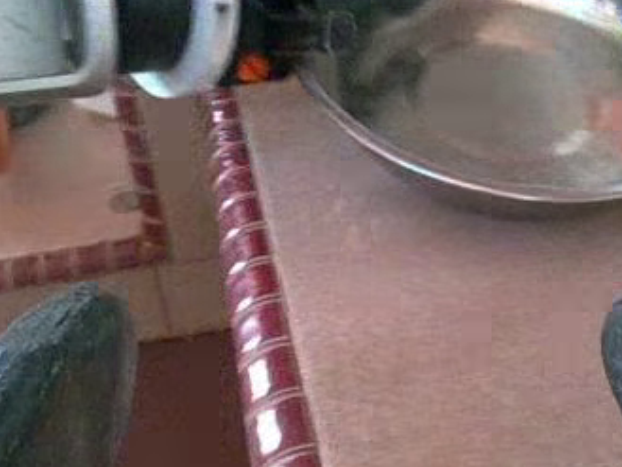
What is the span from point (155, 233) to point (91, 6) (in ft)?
0.723

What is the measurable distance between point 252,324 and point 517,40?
0.179 metres

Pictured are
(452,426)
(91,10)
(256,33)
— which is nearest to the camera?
(452,426)

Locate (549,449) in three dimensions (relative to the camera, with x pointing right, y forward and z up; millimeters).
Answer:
(55, 176, -50)

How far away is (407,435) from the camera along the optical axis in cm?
18.3

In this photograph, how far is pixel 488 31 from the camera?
0.326 meters

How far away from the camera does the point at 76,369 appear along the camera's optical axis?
0.077 m

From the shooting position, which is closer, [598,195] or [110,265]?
[598,195]

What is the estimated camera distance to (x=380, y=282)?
231 mm

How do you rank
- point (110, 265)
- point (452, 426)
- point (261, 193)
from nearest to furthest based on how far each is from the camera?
point (452, 426), point (261, 193), point (110, 265)

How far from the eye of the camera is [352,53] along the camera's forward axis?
0.291m

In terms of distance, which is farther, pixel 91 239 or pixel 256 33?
pixel 91 239

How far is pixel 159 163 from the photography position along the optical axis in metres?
0.398

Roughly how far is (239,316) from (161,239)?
209 millimetres

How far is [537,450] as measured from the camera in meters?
0.176

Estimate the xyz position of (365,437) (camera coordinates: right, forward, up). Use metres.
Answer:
(0.013, 0.184, -0.050)

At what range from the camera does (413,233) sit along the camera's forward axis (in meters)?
0.250

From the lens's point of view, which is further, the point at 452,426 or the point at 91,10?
the point at 91,10

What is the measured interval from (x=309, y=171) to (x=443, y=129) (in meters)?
0.054

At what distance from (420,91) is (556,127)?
5.5 cm

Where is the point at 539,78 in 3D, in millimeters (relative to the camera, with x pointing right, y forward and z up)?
(92, 311, 62)

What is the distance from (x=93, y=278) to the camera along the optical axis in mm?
425
